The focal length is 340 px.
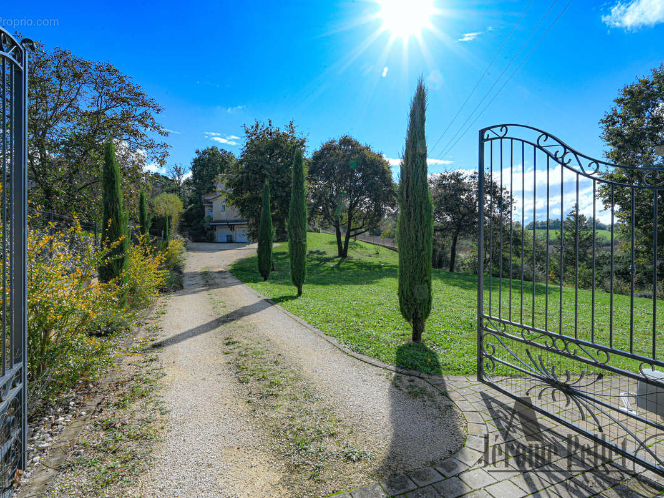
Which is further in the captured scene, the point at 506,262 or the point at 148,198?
the point at 148,198

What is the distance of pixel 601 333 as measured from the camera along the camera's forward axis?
746cm

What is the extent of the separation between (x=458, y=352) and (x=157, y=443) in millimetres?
4581

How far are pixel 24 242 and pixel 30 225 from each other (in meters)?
4.75

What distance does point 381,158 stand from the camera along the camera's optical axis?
2445 cm

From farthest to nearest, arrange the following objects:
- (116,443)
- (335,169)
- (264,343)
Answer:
1. (335,169)
2. (264,343)
3. (116,443)

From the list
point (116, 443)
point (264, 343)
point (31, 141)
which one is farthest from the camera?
point (31, 141)

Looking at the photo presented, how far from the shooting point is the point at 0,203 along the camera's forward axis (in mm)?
7105

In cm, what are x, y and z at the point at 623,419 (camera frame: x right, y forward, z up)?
(294, 347, -173)

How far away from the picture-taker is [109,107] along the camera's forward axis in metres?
13.7

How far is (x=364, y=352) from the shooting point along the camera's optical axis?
5638mm

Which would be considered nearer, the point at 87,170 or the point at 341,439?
the point at 341,439

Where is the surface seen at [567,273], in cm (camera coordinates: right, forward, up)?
(1766, 2562, -181)

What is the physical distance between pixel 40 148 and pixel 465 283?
18.5 metres

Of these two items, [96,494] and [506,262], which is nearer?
[96,494]

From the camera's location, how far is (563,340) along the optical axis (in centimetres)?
342

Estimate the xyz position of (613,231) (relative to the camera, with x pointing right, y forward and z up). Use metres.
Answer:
(2.34, 2.85, 0.14)

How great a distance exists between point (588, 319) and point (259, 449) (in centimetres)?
904

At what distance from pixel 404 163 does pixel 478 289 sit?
2.67 metres

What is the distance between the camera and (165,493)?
2.49 metres

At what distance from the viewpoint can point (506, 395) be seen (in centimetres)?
421

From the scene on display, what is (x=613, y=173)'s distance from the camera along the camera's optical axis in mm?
14603

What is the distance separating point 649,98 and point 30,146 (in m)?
24.8
